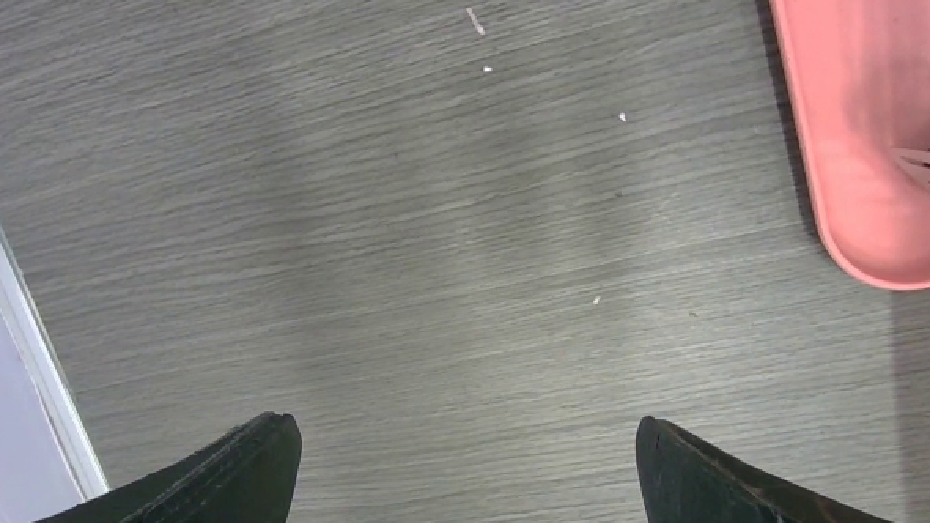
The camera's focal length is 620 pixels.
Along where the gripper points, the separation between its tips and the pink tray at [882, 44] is 0.14m.
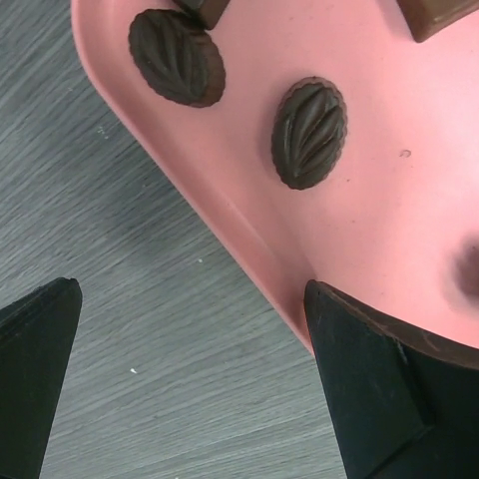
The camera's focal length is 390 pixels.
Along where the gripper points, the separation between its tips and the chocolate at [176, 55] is 0.04m.
